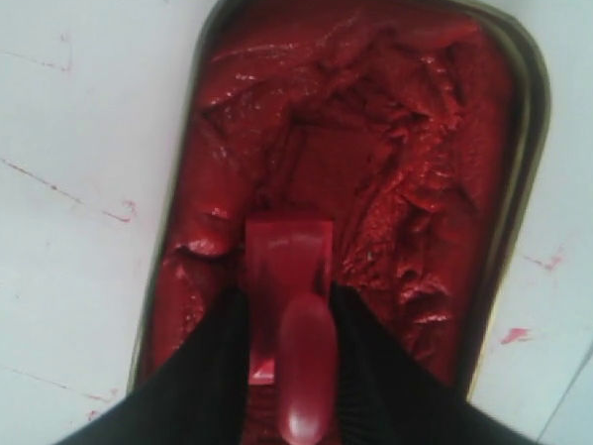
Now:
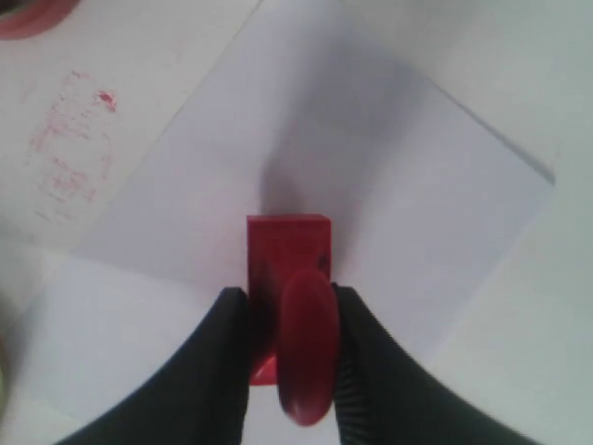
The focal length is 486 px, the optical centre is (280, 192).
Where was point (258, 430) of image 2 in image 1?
out of view
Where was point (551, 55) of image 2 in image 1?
out of view
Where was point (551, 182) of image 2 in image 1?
out of view
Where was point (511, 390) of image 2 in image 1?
out of view
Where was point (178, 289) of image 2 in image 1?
out of view
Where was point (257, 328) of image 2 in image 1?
moved
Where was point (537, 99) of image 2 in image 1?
out of view
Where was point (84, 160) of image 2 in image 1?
out of view
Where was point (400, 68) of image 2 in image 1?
out of view
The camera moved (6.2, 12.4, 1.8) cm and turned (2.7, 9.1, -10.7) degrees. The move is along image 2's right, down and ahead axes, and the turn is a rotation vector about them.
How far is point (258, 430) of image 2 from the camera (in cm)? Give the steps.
Match in image 1: out of view, so can't triangulate
Depth ≈ 15.0 cm
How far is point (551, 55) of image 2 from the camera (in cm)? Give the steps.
Match in image 1: out of view, so can't triangulate
Depth ≈ 15.2 cm
